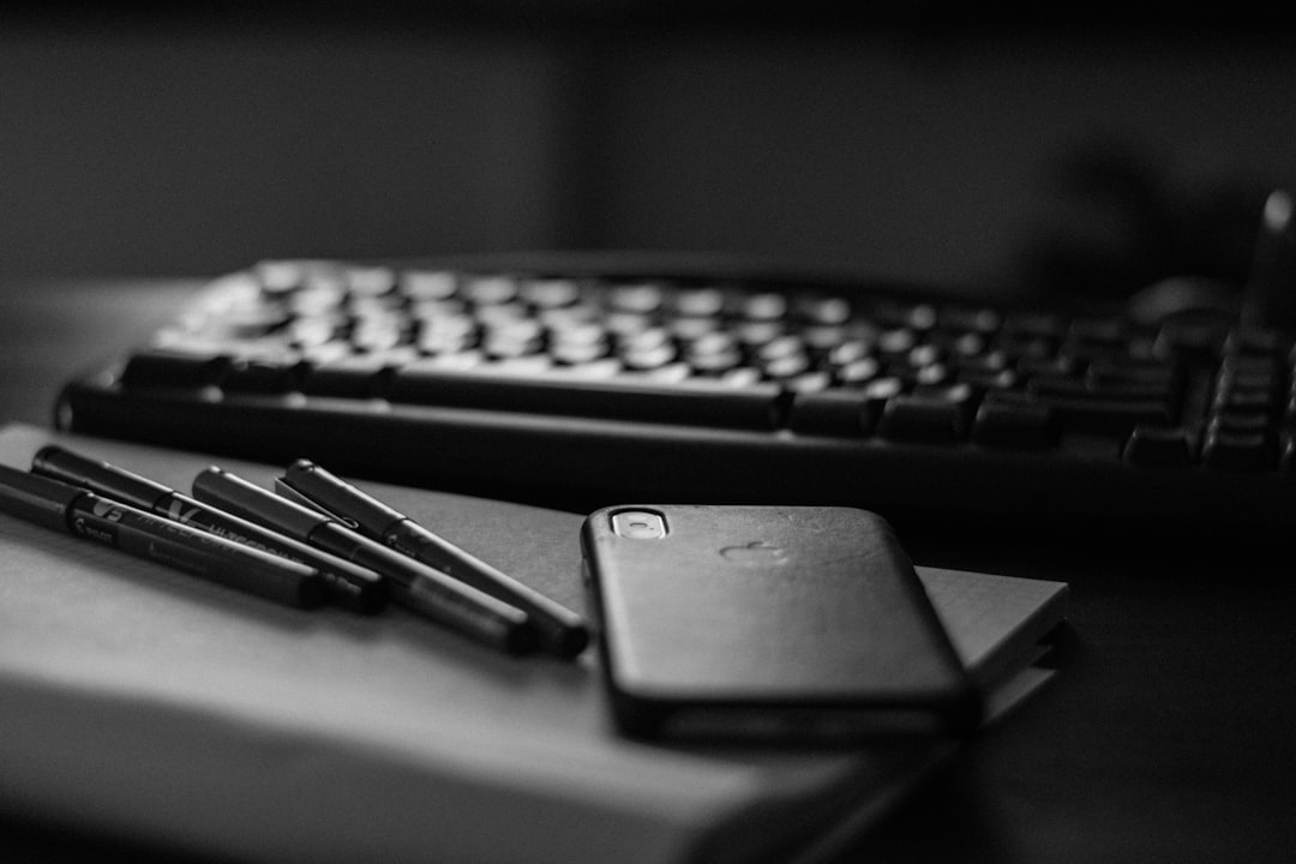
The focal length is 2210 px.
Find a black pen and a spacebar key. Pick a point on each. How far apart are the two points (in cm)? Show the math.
Black pen: pixel (213, 522), depth ≈ 54.8 cm
Spacebar key: pixel (589, 394), depth ≈ 66.6 cm
Offset in the image plane ≈ 9.6 cm
Depth offset = 66.6 - 54.8 = 11.8 cm
Distance = sqrt(offset in the image plane^2 + depth offset^2) = sqrt(9.6^2 + 11.8^2) = 15.2 cm
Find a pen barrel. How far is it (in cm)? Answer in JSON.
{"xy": [195, 552], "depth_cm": 53.0}
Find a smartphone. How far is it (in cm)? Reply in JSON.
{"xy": [767, 625], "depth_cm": 47.6}
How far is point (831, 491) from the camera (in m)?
0.625
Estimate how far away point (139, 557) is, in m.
0.545
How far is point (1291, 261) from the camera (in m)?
0.866
